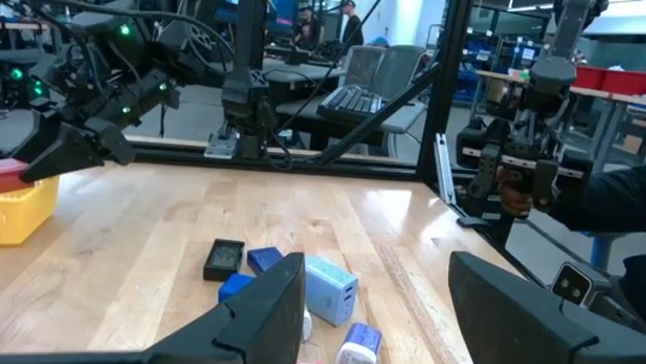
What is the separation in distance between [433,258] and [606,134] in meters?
3.74

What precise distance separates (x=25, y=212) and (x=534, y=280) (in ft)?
1.90

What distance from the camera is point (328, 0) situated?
3.60 metres

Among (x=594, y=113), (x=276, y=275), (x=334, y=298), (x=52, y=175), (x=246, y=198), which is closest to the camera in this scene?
(x=276, y=275)

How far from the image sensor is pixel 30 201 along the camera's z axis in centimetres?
41.7

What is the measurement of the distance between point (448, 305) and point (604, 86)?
383.2cm

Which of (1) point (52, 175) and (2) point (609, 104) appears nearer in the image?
(1) point (52, 175)

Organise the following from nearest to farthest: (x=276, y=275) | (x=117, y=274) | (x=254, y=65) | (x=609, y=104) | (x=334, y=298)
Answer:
(x=276, y=275)
(x=334, y=298)
(x=117, y=274)
(x=254, y=65)
(x=609, y=104)

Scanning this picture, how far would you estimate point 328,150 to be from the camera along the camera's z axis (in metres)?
0.76

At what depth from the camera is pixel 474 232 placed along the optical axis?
591 mm

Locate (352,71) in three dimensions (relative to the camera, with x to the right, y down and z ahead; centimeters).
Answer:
(16.6, -60.9, 218.6)

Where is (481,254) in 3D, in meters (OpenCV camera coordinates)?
(0.218, 0.100, 0.523)

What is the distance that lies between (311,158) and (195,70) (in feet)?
0.93

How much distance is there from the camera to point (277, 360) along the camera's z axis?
76 mm

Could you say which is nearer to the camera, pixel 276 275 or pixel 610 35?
pixel 276 275

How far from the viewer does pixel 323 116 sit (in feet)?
3.13

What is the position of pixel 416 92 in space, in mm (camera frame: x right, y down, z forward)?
(176, -168, 735)

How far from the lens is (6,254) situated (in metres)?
0.40

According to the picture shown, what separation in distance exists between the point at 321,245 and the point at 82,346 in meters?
0.27

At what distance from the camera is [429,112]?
75.6 cm

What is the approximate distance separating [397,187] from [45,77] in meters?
0.55

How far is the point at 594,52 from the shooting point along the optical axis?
157.04 inches
